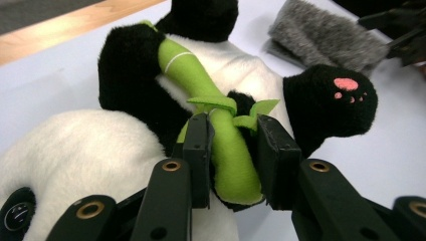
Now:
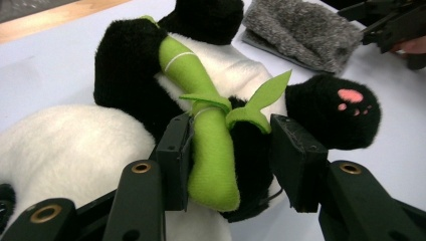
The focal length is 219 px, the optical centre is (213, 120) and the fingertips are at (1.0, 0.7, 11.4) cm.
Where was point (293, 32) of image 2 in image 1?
[318, 44]
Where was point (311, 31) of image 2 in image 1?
[337, 44]
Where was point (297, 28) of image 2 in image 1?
[323, 41]
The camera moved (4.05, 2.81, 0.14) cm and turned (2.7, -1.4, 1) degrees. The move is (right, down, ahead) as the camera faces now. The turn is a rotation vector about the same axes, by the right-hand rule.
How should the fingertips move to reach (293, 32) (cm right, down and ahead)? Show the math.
Match in image 1: (318, 44)
Lens distortion: small
With the camera's turn undone = (318, 44) rotated by (-2.7, 1.4, -1) degrees = (322, 53)
Disparity in x = 322 − 293 = 29 px
Pixels from centre = 322 − 213 = 109 px
Depth = (focal length × move right − pixels from centre × move ahead) ÷ disparity = (219 × 4.05 − 109 × 0.14) ÷ 29 = (886.95 − 15.26) ÷ 29 = 871.69 ÷ 29 = 30.1 cm
Right of the camera ≈ 11.2 cm
Down from the camera ≈ -12.2 cm
From the fingertips = (right, down, depth) − fingertips = (11.2, -12.2, 30.1) − (1.0, 0.7, 11.4) = (10.2, -12.9, 18.7) cm
Between the fingers? no
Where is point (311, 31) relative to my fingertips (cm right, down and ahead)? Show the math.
Match in image 1: (337, 44)
Lens distortion: small
With the camera's turn undone = (337, 44) rotated by (-2.7, 1.4, -1) degrees = (341, 52)
Disparity in x = 341 − 311 = 30 px
Pixels from centre = 341 − 213 = 128 px
Depth = (focal length × move right − pixels from centre × move ahead) ÷ disparity = (219 × 4.05 − 128 × 0.14) ÷ 30 = (886.95 − 17.92) ÷ 30 = 869.03 ÷ 30 = 29.0 cm
Right of the camera ≈ 13.2 cm
Down from the camera ≈ -11.9 cm
From the fingertips = (right, down, depth) − fingertips = (13.2, -11.9, 29.0) − (1.0, 0.7, 11.4) = (12.2, -12.6, 17.6) cm
Between the fingers? no
